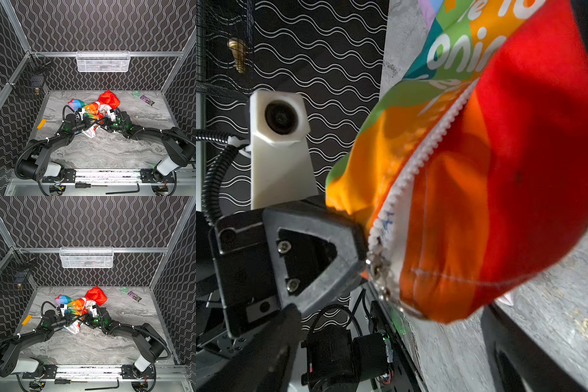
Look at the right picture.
Along the gripper's pointing direction, the white zipper at pixel [427, 146] lies ahead of the fingertips by 0.02 m.
To point right at the white zipper at pixel [427, 146], I need to shift 0.02 m to the right and 0.06 m up.
Relative to the gripper's fingertips, the metal slider at pixel [377, 268] is positioned 0.00 m to the left, 0.02 m up and 0.00 m forward.
